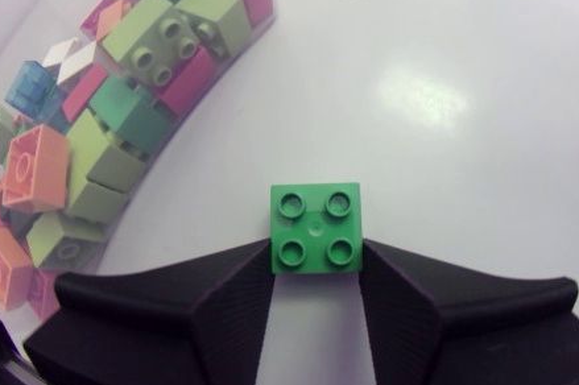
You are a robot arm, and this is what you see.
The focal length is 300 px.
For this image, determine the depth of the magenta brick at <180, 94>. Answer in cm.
Maybe 12.4 centimeters.
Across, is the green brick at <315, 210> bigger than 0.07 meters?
no
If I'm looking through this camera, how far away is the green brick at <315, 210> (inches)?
I'd estimate 4.1 inches.
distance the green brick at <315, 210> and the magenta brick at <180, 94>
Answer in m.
Just about 0.081 meters.
